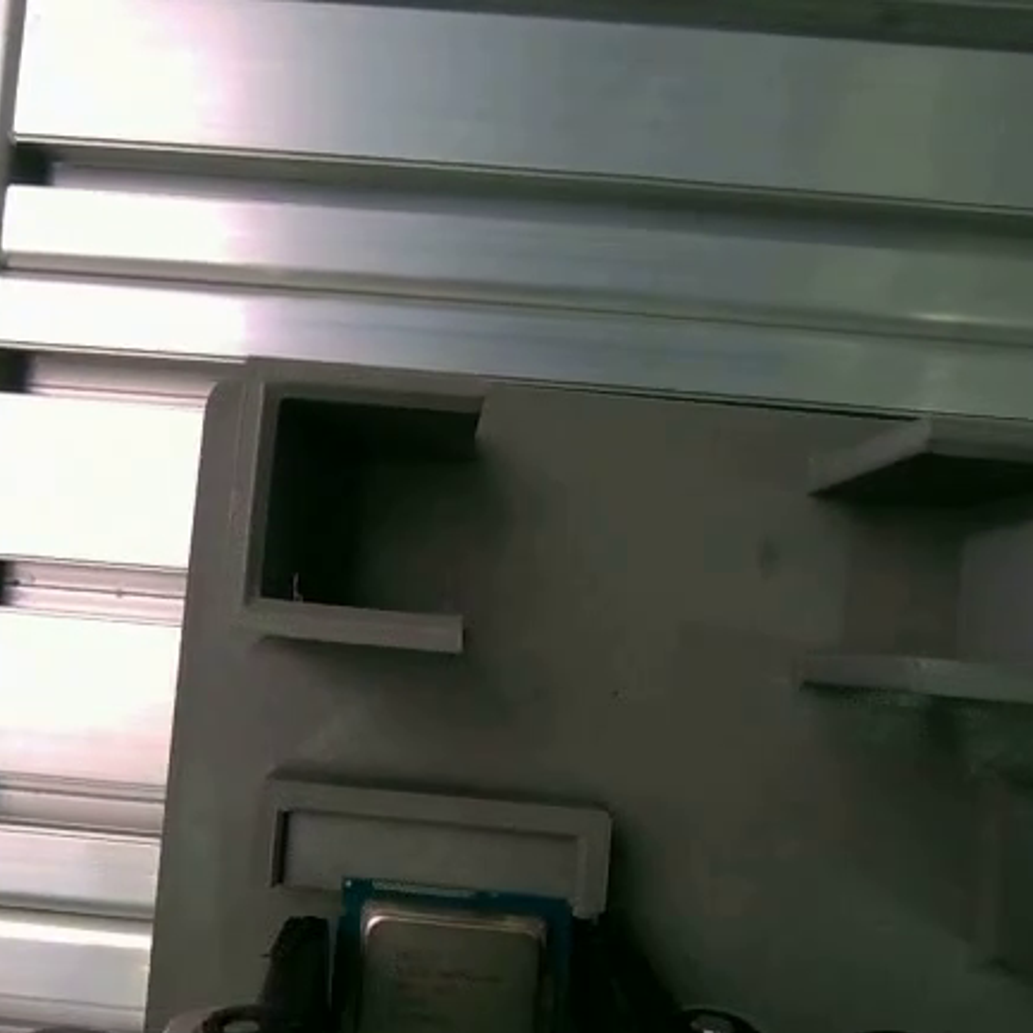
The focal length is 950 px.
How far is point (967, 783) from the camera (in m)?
0.16
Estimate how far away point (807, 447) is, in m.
0.17
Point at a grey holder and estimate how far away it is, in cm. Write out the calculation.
Location: (1005, 537)
Edge pixels: (977, 697), (993, 426)
Apparent size = √((993 − 977)² + (697 − 426)²) = 271 px
Actual size ≈ 3.9 cm
Depth = focal length × actual size ÷ apparent size = 950 × 3.9 ÷ 271 = 13.7 cm
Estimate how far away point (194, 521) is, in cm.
17.2
